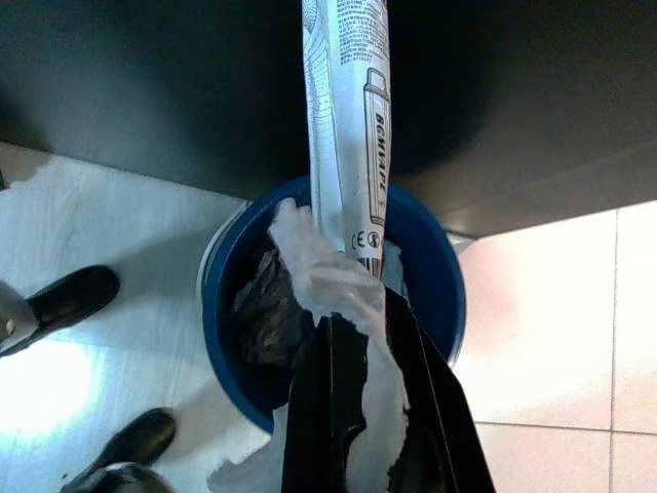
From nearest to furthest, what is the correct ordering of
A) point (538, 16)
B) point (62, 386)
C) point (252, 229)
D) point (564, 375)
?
point (538, 16) < point (252, 229) < point (62, 386) < point (564, 375)

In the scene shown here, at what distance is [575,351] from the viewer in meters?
0.855

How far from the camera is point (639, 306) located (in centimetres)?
90.9

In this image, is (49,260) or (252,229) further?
(49,260)

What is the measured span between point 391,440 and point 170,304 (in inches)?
25.09

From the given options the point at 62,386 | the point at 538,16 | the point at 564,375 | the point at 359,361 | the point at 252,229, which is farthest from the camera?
the point at 564,375

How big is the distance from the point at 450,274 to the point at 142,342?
0.467 meters

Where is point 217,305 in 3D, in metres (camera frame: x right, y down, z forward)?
(-0.112, 0.066, 0.418)

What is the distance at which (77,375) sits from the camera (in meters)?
0.606

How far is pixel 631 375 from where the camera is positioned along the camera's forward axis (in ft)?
2.899

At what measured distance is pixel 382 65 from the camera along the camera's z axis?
0.524 feet

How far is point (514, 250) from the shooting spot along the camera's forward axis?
33.05 inches

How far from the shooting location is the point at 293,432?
0.067 metres

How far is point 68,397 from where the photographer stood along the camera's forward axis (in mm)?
600

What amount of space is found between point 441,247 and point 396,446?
423mm

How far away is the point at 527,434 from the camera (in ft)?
2.633

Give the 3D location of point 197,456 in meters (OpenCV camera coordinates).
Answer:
(-0.200, 0.332, 0.634)

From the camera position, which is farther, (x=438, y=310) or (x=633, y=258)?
(x=633, y=258)

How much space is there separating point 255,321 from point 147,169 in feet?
0.903

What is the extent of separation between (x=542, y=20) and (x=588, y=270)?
816mm

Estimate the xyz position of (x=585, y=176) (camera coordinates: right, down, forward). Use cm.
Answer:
(26.8, -6.6, 43.0)

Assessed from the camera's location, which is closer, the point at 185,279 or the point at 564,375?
the point at 185,279

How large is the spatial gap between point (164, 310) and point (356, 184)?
598 millimetres
